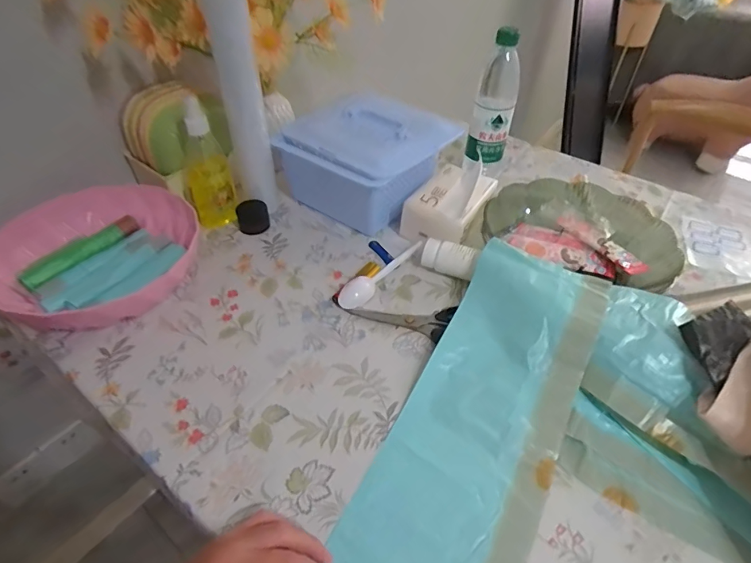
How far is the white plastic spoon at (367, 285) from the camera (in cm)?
58.3
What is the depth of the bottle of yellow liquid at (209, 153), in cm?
62.9
